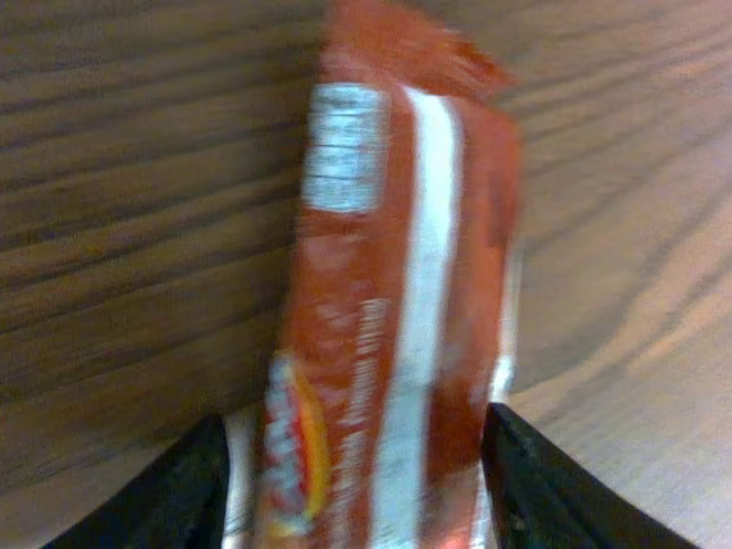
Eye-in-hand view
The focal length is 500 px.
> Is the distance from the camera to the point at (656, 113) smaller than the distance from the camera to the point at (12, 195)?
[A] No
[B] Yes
[A] No
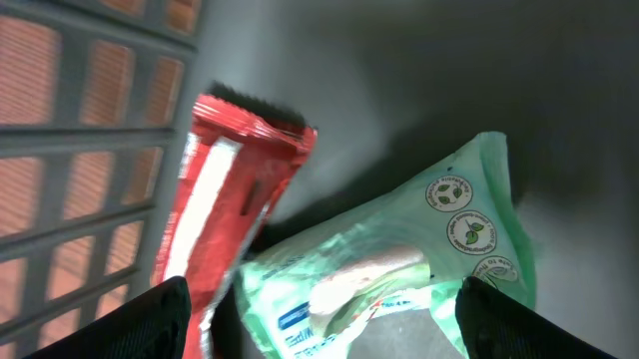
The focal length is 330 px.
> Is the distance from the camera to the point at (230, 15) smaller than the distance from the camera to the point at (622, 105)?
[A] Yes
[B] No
[B] No
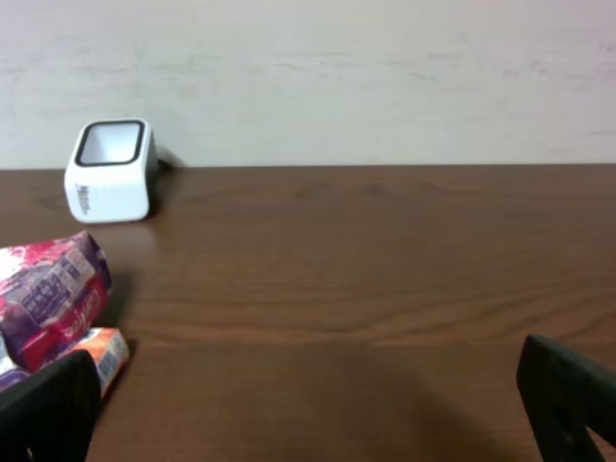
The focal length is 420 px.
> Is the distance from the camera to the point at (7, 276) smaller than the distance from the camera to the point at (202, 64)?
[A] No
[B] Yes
[B] Yes
